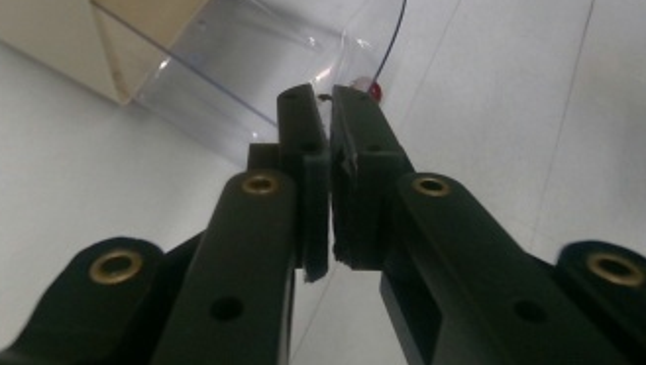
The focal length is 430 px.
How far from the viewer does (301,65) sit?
0.818 ft

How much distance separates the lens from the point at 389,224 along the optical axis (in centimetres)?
8.7

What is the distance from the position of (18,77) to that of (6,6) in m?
0.057

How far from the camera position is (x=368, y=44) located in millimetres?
269

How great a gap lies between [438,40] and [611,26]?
0.490 ft

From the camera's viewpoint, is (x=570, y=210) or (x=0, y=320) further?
(x=570, y=210)

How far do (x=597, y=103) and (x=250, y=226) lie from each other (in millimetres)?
306

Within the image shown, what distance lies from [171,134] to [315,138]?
14.4 centimetres

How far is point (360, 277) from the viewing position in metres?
0.212

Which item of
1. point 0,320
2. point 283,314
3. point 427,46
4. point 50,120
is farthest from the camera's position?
point 427,46

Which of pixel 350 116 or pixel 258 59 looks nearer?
pixel 350 116

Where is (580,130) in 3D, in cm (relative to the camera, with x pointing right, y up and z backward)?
(16.5, 3.4, -28.4)

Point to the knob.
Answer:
(374, 91)

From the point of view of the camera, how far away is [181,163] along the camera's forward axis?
212 mm

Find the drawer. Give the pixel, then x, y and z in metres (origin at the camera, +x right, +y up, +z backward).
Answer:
[269, 36], at (-0.032, 0.089, -0.252)

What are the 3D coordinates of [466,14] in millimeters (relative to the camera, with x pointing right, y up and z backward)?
(100, 118, -300)

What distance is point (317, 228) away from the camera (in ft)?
0.298

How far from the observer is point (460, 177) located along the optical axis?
24.8 cm

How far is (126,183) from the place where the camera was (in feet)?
0.661
